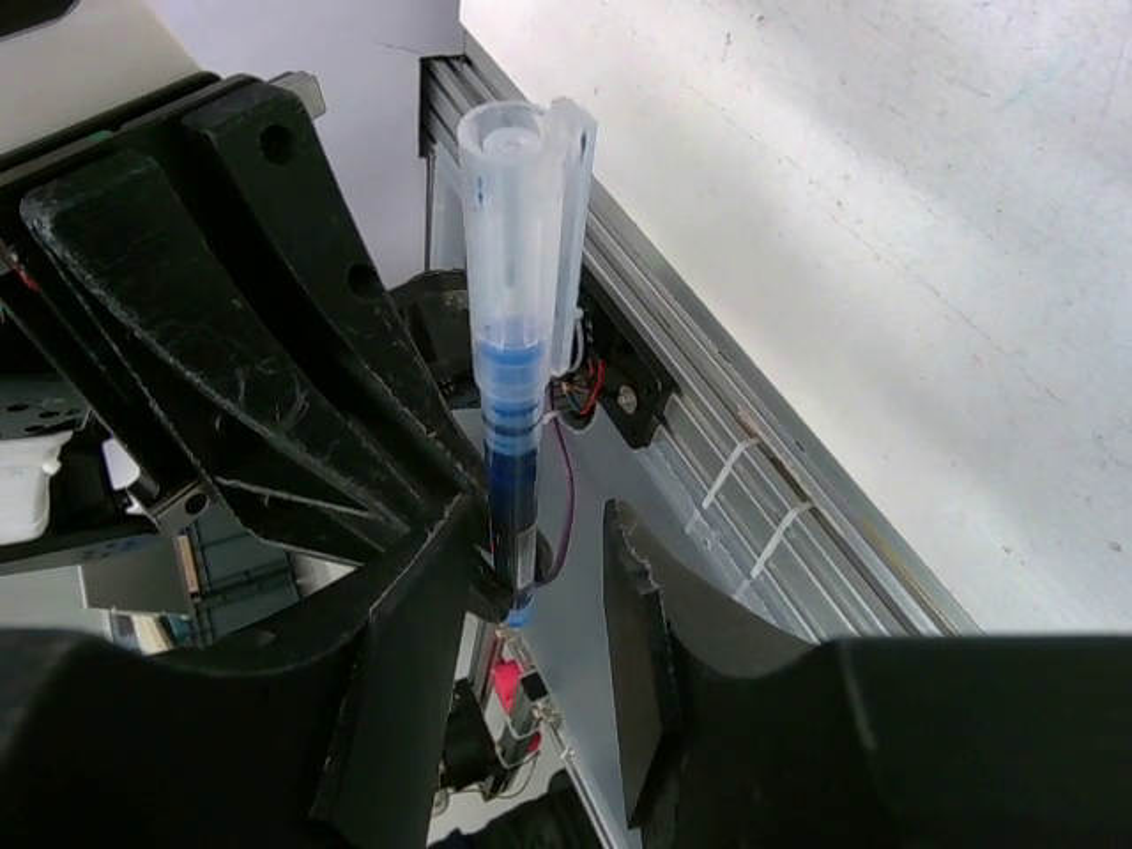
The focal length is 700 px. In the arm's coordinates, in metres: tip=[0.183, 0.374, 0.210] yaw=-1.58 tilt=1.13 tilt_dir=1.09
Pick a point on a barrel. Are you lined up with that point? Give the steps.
Barrel: at (510, 444)
Spot straight below the gripper: (536, 512)
Gap right in the picture ≈ 0.021 m (as if seen from straight overhead; perspective puts the point's pixel left of the landing spot)
Gap up in the picture ≈ 0.029 m
Picture right, in the arm's axes = (cos(yaw), sin(yaw)) = (cos(-1.58), sin(-1.58)) = (-0.009, -1.000)
Picture up, in the arm's axes = (-sin(yaw), cos(yaw)) = (1.000, -0.009)
Move = gap right * picture right + gap up * picture up = 0.021 * (-0.009, -1.000) + 0.029 * (1.000, -0.009) = (0.029, -0.021) m
Goal = tip + move = (0.183, 0.374) + (0.029, -0.021) = (0.212, 0.353) m
Length of the move = sqrt(0.029^2 + (-0.021)^2) = 0.036 m
Lined up (within 0.02 m)? 0.036 >= 0.02, so no
